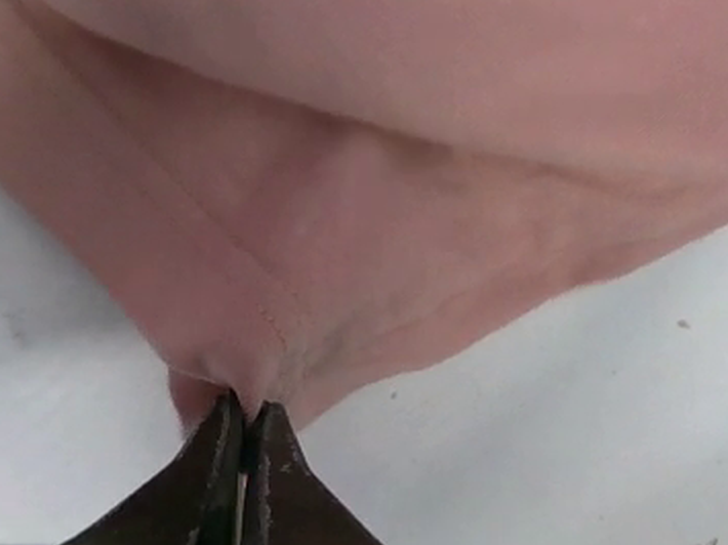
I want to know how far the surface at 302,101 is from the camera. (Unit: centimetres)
Its depth is about 15.6 cm.
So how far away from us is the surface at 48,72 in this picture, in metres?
Close to 0.139 m.
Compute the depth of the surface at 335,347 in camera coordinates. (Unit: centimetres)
17.3 cm.
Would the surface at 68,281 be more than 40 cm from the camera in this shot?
nope
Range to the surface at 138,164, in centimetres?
Its depth is about 14.8 cm.
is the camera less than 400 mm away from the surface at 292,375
yep
